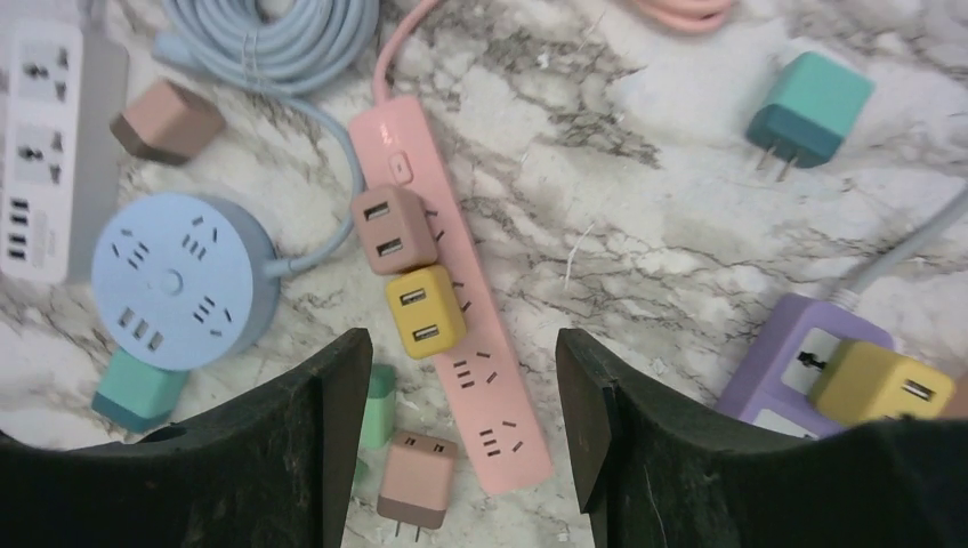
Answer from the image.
(1) To move the teal two-prong plug @ (139, 388) to the centre of the picture, should it be slid left or right?
A) right
B) left
Solution: A
(2) If the teal two-prong plug @ (139, 388) got shoved toward the pink power strip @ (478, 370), would it move to the right from the camera's view?
A) no
B) yes
Solution: B
